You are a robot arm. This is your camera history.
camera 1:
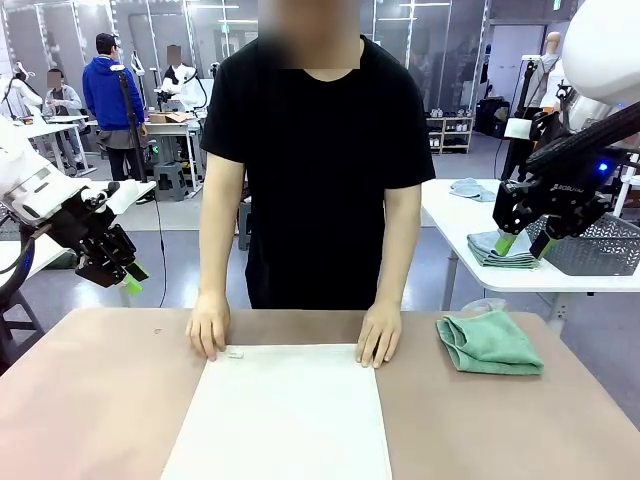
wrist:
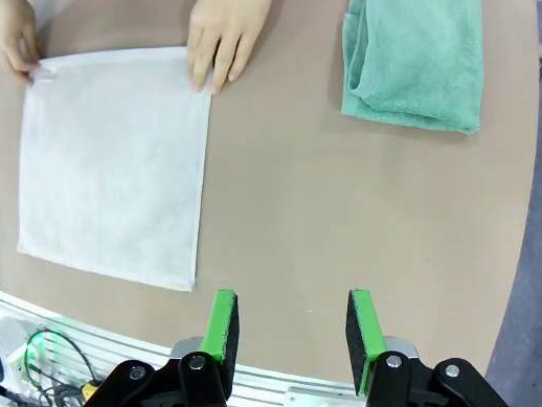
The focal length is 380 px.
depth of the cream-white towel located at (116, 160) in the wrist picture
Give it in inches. 20.6in
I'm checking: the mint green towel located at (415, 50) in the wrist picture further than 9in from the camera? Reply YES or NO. YES
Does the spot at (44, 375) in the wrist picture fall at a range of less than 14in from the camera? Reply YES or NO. NO
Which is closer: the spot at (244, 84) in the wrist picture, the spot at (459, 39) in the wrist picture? the spot at (459, 39) in the wrist picture
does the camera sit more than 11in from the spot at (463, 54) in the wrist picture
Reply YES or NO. YES
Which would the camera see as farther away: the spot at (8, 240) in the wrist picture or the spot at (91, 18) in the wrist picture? the spot at (8, 240) in the wrist picture
